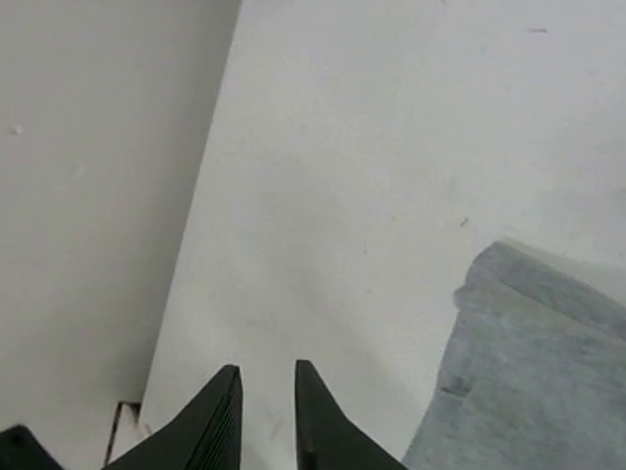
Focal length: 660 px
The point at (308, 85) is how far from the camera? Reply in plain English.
Its depth is about 47.1 centimetres.

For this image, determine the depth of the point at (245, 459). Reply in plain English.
Estimated at 45.1 centimetres.

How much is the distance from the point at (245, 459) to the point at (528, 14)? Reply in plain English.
Roughly 32.9 centimetres.

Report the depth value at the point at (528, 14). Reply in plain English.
It's 29.5 centimetres away.

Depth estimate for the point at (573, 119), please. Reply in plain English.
Roughly 26.2 centimetres.

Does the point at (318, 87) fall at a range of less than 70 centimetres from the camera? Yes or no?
Yes.

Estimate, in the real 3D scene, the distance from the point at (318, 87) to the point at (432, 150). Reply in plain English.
roughly 14.6 centimetres

